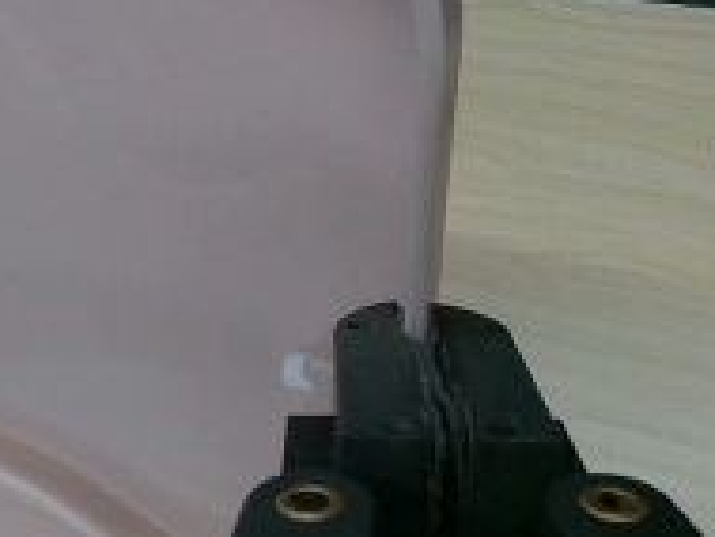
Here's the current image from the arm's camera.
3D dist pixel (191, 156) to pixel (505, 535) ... 9.0 cm
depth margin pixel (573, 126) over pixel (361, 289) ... 26.5 cm
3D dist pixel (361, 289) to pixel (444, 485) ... 4.9 cm
